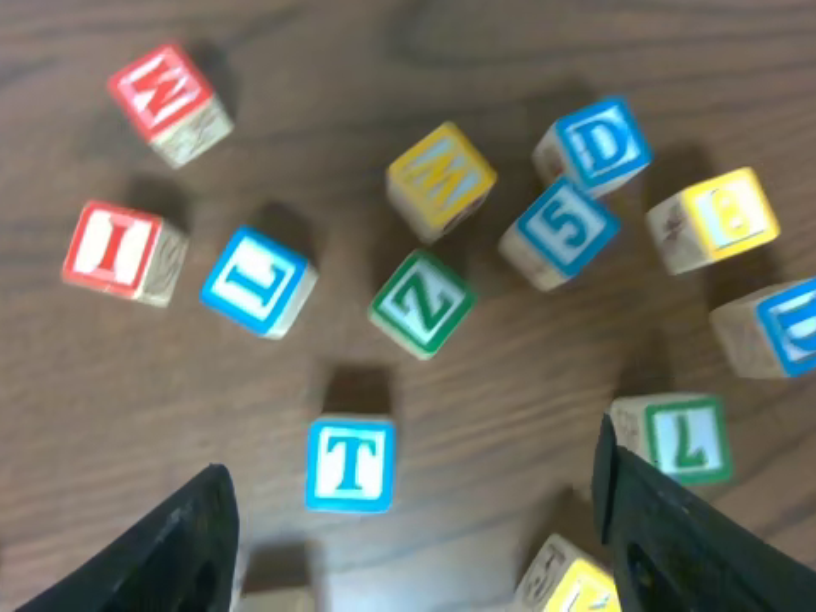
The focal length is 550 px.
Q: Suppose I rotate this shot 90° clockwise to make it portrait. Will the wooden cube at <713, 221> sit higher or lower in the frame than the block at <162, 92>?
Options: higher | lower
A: lower
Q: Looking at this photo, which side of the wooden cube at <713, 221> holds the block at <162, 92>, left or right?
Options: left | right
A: left
